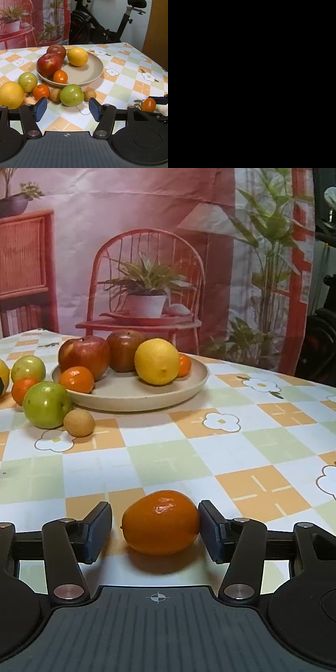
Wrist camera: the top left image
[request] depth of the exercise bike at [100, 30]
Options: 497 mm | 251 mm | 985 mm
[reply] 985 mm
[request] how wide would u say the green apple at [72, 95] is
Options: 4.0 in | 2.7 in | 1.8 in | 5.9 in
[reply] 1.8 in
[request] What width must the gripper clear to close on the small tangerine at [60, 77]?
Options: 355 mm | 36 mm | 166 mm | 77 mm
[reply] 36 mm
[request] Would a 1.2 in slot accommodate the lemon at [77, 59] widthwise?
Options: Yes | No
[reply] No
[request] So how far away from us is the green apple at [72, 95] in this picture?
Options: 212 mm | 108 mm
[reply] 212 mm
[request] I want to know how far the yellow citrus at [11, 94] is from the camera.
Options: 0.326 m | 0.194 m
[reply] 0.194 m
